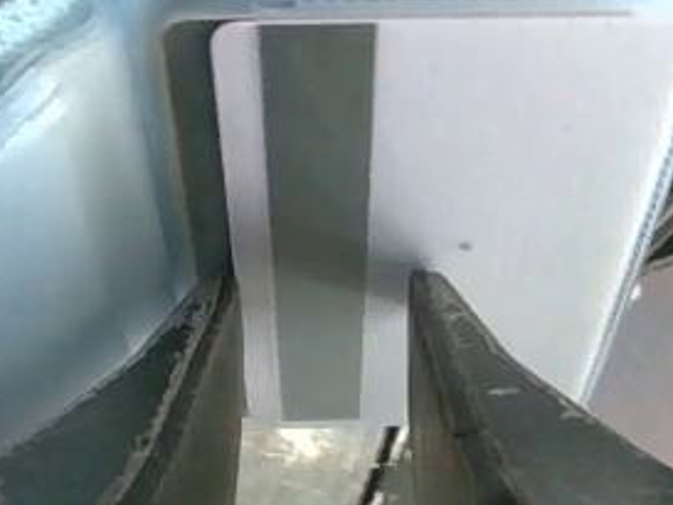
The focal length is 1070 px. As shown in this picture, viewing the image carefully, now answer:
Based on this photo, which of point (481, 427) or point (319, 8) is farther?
point (319, 8)

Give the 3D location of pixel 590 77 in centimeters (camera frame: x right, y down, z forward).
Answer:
(2.9, -2.0, 12.0)

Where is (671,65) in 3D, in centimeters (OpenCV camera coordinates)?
(3.8, -2.1, 11.9)

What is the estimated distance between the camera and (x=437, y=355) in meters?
0.111

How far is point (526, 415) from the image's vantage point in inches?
3.70

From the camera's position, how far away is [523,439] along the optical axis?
0.088m

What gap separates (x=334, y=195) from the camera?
134 mm

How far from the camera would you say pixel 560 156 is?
13.0 centimetres

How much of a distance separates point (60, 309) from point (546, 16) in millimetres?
64

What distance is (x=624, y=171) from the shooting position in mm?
132

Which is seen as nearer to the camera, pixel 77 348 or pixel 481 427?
pixel 481 427

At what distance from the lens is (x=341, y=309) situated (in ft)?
0.494

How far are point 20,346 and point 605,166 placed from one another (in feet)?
0.239

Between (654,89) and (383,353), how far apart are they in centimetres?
5.8

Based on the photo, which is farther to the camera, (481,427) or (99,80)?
(99,80)

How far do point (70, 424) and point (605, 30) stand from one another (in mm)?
69

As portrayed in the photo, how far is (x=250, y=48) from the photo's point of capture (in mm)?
116

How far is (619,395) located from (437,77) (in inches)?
18.13

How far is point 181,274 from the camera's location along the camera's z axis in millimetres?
140

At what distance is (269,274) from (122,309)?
2.1cm

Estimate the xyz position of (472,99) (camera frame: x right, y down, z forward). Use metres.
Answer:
(0.016, -0.018, 0.122)
